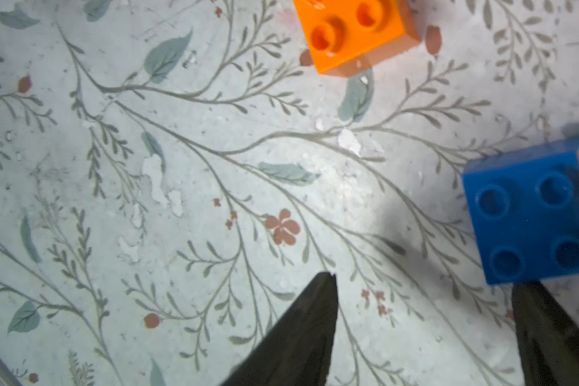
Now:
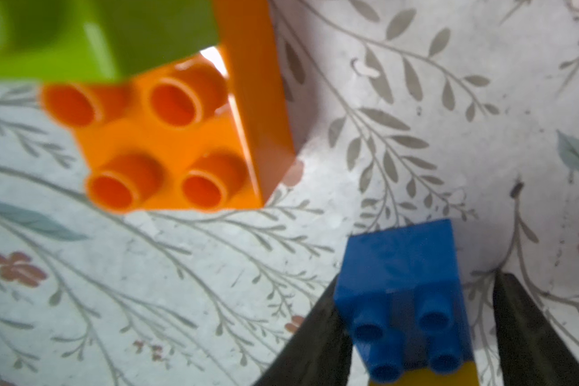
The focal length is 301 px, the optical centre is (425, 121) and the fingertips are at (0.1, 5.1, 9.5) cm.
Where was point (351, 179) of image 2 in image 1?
[477, 21]
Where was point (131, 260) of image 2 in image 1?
[347, 186]
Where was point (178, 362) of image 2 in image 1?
[400, 313]
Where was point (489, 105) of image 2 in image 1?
out of view
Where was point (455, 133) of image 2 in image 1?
out of view
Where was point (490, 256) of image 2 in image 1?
out of view
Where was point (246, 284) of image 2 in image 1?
[431, 177]
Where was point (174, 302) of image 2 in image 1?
[383, 224]
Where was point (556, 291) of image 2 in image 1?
out of view
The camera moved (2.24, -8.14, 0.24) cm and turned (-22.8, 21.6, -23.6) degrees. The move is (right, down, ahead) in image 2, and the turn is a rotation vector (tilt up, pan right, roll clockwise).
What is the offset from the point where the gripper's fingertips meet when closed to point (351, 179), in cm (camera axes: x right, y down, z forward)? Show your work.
Same point in image 1: (477, 21)
Lens distortion: small
Without the rotation = (477, 21) rotated by (22.8, -21.6, 23.6) degrees = (435, -121)
Parallax in y = -121 - 179 = -300 px
Pixels from centre = -121 - 121 = -242 px
Depth = (focal length * move down - pixels from centre * move ahead) / parallax = (301 * (-8.14) - (-242) * 0.24) / (-300) = (-2450.14 - (-58.08)) / (-300) = -2392.06 / (-300) = 8.0 cm
Right of the camera = (x - centre x) * depth / focal length = (351 - 425) * 8.0 / 301 = -2.0 cm
Down from the camera = (y - centre y) * depth / focal length = (179 - 121) * 8.0 / 301 = 1.5 cm
Offset = (right, down, depth) - fingertips = (-2.0, 1.5, 8.0) - (0.1, 5.1, 9.5) = (-2.1, -3.6, -1.5) cm
Between the fingers? no
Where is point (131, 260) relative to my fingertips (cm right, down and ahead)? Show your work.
Same point in image 1: (347, 186)
Lens distortion: small
Without the rotation = (347, 186) rotated by (22.8, -21.6, 23.6) degrees = (206, -6)
Parallax in y = -6 - 260 = -266 px
Pixels from centre = -6 - 121 = -127 px
Depth = (focal length * move down - pixels from centre * move ahead) / parallax = (301 * (-8.14) - (-127) * 0.24) / (-266) = (-2450.14 - (-30.48)) / (-266) = -2419.66 / (-266) = 9.1 cm
Right of the camera ~ -8.9 cm
Down from the camera ~ 3.9 cm
Offset = (right, down, depth) - fingertips = (-8.9, 3.9, 9.1) - (0.1, 5.1, 9.5) = (-9.0, -1.2, -0.4) cm
Between the fingers? no
